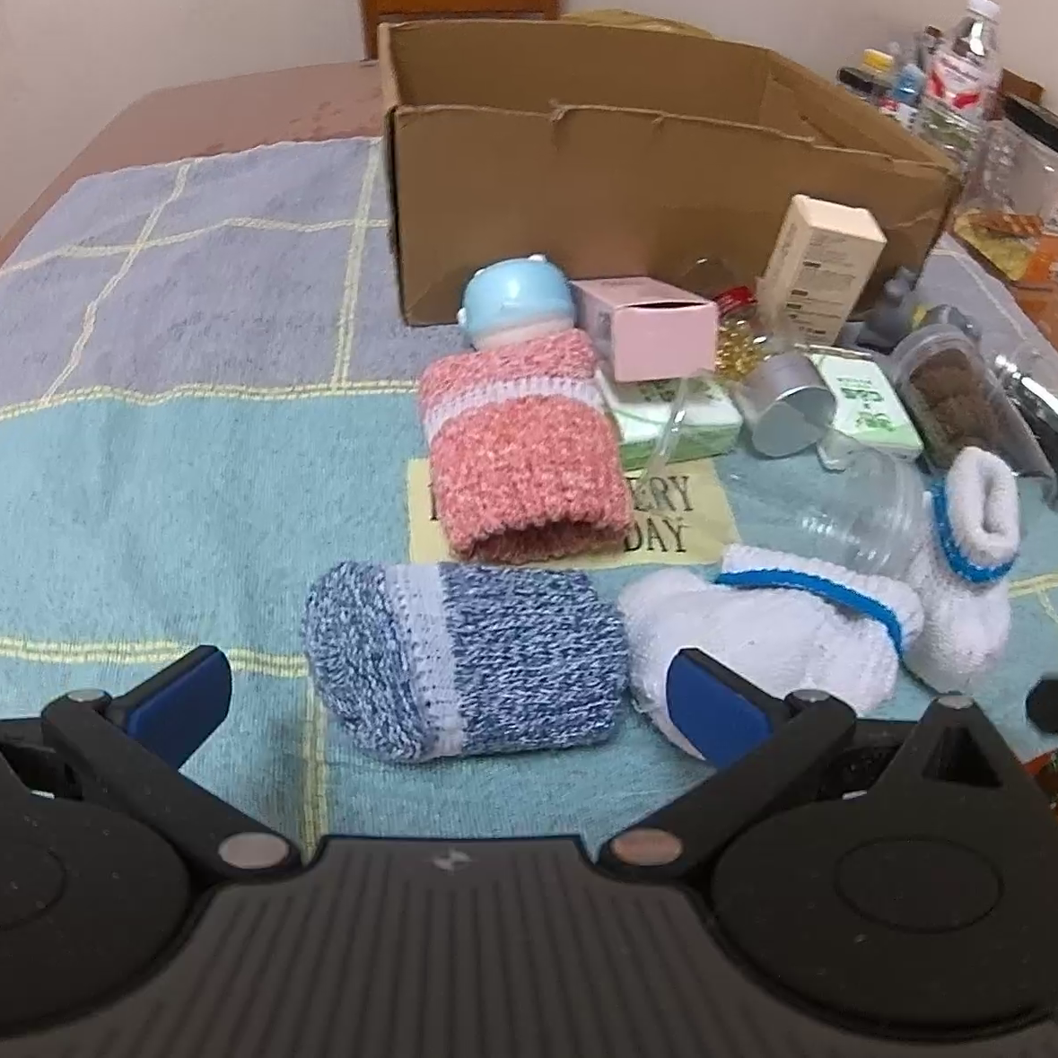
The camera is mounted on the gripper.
At which pixel can you see a blue-green cloth, and how far away, in inches?
Answer:
(100, 395), 11 in
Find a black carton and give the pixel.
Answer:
I don't see the black carton anywhere in the frame.
Find a cream box. Give the pixel, then the depth in inches.
Answer:
(822, 269), 10 in
